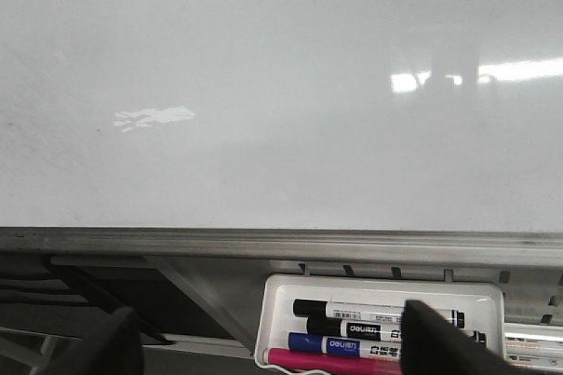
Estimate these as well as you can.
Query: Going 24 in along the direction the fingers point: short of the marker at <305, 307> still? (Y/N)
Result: N
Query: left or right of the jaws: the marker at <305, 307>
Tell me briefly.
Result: Right.
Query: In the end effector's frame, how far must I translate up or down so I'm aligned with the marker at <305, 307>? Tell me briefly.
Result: Move the gripper 6.0 in down.
